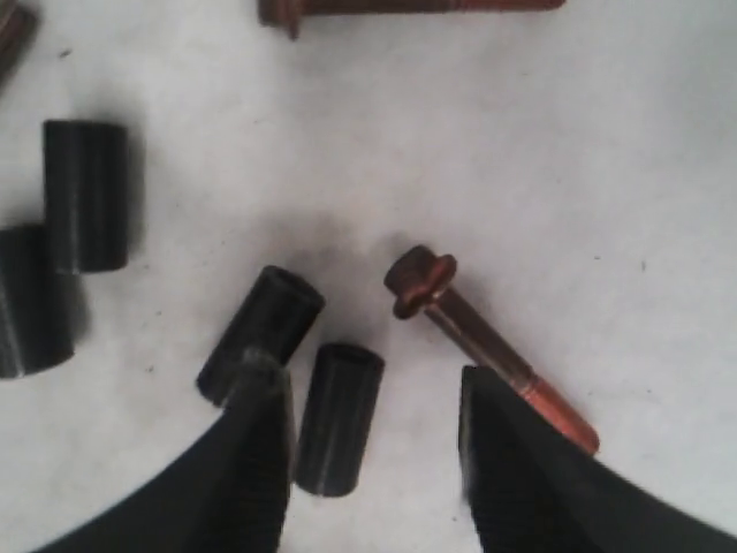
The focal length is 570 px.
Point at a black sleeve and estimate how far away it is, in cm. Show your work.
Pixel: (336, 416)
Opposite edges: (319, 495), (354, 344)
Size in the image = sqrt((354 - 319)**2 + (495 - 344)**2) = 155 px
Actual size ~ 3.7 cm
Depth = focal length * actual size / size in the image = 570 * 3.7 / 155 = 13.6 cm
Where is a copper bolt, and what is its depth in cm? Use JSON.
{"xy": [484, 346], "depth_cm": 14.4}
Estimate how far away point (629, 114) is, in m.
0.149
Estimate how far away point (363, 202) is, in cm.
14.7
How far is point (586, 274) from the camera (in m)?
0.154
